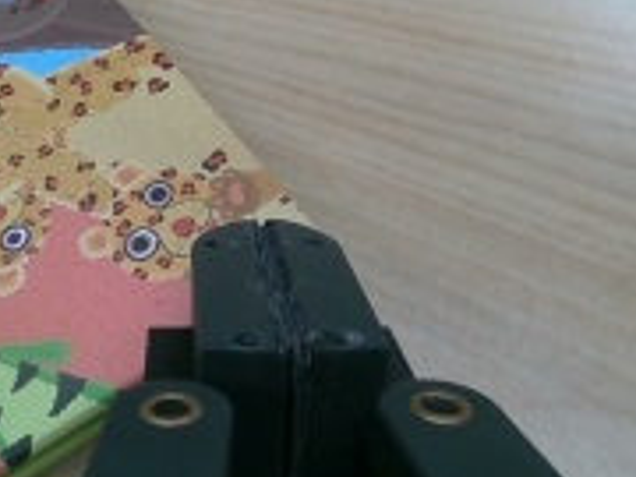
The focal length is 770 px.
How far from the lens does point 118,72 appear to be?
0.127 meters

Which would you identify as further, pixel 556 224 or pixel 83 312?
pixel 556 224

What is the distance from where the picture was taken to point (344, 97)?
0.503 ft

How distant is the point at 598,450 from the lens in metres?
0.120

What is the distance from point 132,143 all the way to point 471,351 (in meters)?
0.063

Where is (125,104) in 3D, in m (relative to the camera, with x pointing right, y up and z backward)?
(-0.031, 0.022, -0.122)

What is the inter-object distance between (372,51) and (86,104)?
6.3 centimetres

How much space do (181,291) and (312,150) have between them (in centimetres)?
5.8

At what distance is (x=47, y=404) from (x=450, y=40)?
0.361 feet

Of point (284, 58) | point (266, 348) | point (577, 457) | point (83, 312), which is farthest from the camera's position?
point (284, 58)

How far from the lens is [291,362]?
2.94 inches

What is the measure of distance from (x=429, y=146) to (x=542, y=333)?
0.040 metres

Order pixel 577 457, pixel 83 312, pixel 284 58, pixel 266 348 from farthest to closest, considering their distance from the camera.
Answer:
pixel 284 58 > pixel 577 457 > pixel 83 312 > pixel 266 348

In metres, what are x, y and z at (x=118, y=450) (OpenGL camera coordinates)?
(-0.016, -0.017, -0.061)

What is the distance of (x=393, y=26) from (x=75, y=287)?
9.5 centimetres

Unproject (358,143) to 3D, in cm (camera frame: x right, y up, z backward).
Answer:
(0.7, 1.8, -14.8)

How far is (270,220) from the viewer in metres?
0.098

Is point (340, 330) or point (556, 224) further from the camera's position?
point (556, 224)

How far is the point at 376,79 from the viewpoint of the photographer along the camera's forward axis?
156 mm

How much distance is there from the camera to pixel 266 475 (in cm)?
7.5

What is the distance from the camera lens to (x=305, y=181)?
0.472 feet

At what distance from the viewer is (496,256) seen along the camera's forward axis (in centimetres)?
13.6
